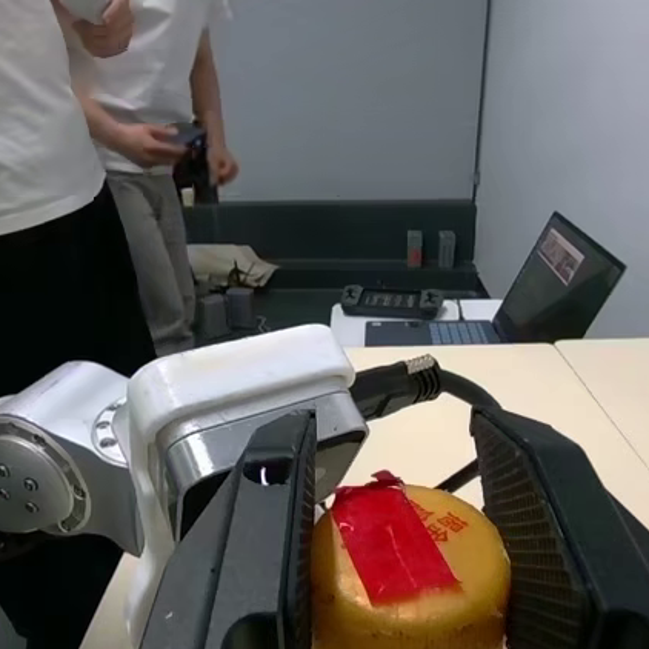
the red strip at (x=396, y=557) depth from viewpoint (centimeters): 8
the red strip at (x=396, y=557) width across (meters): 0.01
